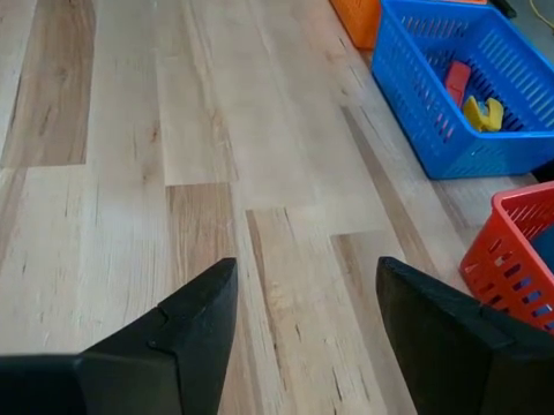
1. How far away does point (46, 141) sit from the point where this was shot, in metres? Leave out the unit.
0.222
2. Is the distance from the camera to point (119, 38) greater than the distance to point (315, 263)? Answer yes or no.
Yes.
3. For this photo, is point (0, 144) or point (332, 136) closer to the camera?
point (0, 144)
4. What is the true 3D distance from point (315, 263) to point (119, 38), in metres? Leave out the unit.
0.232
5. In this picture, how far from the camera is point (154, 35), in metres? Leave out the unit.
0.299
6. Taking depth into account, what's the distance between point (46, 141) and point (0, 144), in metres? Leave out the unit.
0.024
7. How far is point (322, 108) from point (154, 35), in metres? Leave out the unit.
0.149
